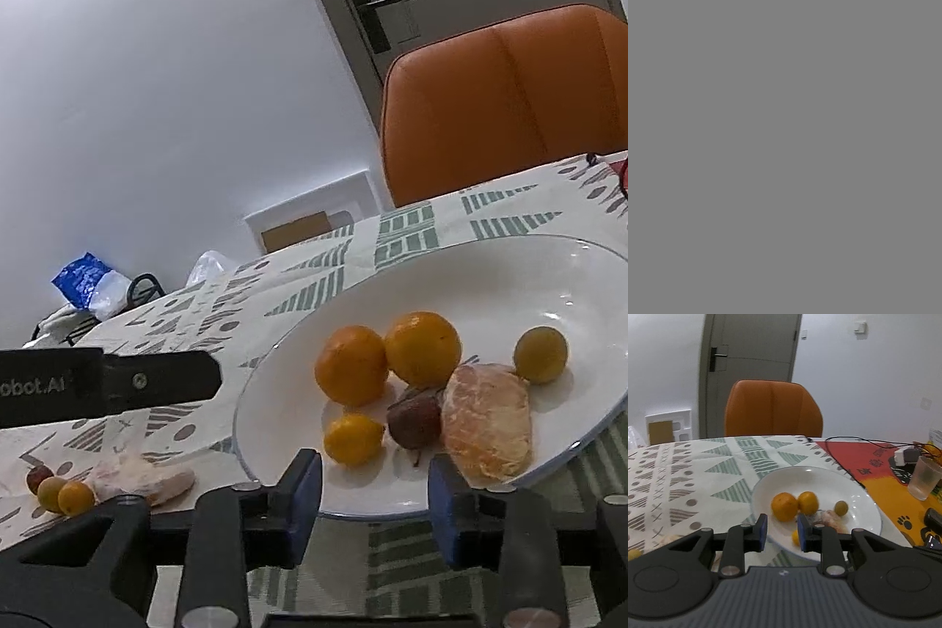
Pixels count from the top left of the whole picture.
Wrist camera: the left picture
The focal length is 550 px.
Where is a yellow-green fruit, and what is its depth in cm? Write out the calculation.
Position in the image: (541, 353)
Edges: (527, 381), (554, 329)
Apparent span = sqrt((554 - 527)^2 + (381 - 329)^2) = 59 px
Physical span ≈ 2.7 cm
Depth = focal length * physical span / apparent span = 550 * 2.7 / 59 = 25.2 cm
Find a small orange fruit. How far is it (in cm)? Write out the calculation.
Position in the image: (353, 437)
Edges: (327, 427), (381, 454)
Apparent span = sqrt((381 - 327)^2 + (454 - 427)^2) = 60 px
Physical span ≈ 2.6 cm
Depth = focal length * physical span / apparent span = 550 * 2.6 / 60 = 23.8 cm
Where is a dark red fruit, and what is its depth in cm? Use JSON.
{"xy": [414, 421], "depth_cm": 23.8}
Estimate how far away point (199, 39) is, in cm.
157.5
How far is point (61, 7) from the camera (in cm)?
151.1
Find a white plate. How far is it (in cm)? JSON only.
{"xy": [592, 281], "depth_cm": 26.2}
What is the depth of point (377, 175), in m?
1.76
